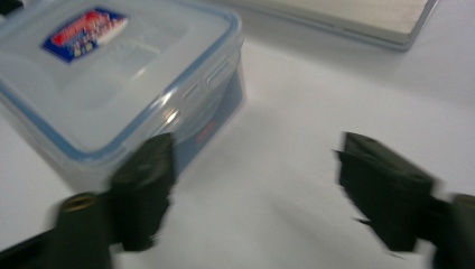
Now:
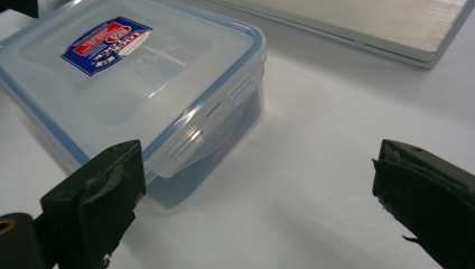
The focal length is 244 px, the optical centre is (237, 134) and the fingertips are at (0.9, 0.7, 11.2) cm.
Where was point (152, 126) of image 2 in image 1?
[129, 110]
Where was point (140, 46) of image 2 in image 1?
[118, 34]
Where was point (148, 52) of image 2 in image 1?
[126, 39]
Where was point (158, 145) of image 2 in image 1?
[135, 126]
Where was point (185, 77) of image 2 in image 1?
[162, 62]
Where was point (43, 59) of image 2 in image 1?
[21, 51]
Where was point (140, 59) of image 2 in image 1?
[118, 47]
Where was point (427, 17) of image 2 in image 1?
[403, 1]
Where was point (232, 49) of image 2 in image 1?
[208, 33]
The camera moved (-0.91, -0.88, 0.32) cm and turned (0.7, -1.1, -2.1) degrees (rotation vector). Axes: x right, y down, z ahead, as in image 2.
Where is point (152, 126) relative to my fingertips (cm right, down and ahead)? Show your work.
Same point in image 1: (129, 110)
Lens distortion: small
Corrected for the turn = (129, 110) rotated by (-0.7, 1.1, 2.1) degrees = (136, 109)
Disparity in y = 109 - 126 = -17 px
Pixels from centre = 109 - 134 = -25 px
Depth = (focal length * move down - pixels from centre * move ahead) / disparity = (244 * (-0.88) - (-25) * 0.32) / (-17) = (-214.72 - (-8)) / (-17) = -206.72 / (-17) = 12.2 cm
Right of the camera = (x - centre x) * depth / focal length = (152 - 237) * 12.2 / 244 = -4.2 cm
Down from the camera = (y - centre y) * depth / focal length = (126 - 134) * 12.2 / 244 = -0.4 cm
From the fingertips = (right, down, depth) - fingertips = (-4.2, -0.4, 12.2) - (0.9, 0.7, 11.2) = (-5.1, -1.1, 1.0) cm
Between the fingers? no
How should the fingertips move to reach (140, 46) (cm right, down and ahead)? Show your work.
Same point in image 1: (118, 34)
Lens distortion: small
Corrected for the turn = (118, 34) rotated by (-0.7, 1.1, 2.1) degrees = (128, 34)
Disparity in x = 128 - 140 = -12 px
Pixels from centre = 128 - 237 = -109 px
Depth = (focal length * move right - pixels from centre * move ahead) / disparity = (244 * (-0.91) - (-109) * 0.32) / (-12) = (-222.04 - (-34.88)) / (-12) = -187.16 / (-12) = 15.6 cm
Right of the camera = (x - centre x) * depth / focal length = (140 - 237) * 15.6 / 244 = -6.2 cm
Down from the camera = (y - centre y) * depth / focal length = (46 - 134) * 15.6 / 244 = -5.6 cm
From the fingertips = (right, down, depth) - fingertips = (-6.2, -5.6, 15.6) - (0.9, 0.7, 11.2) = (-7.1, -6.3, 4.4) cm
Between the fingers? no
